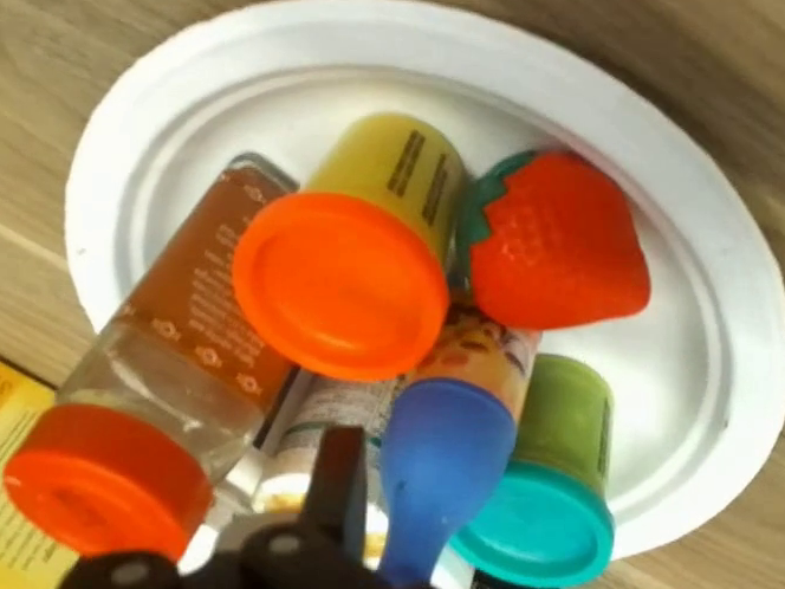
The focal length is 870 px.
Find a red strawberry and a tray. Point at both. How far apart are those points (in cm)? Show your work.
Red strawberry: at (562, 245), depth ~ 20.3 cm
Tray: at (747, 261), depth ~ 20.9 cm
Gap across the image ~ 4.6 cm
Depth gap = 20.9 - 20.3 = 0.6 cm
Distance = sqrt(gap across the image**2 + depth gap**2) = sqrt(4.6**2 + 0.6**2) = 4.6 cm
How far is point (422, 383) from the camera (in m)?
0.214
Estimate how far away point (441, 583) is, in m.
0.256
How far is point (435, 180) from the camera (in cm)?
21.6
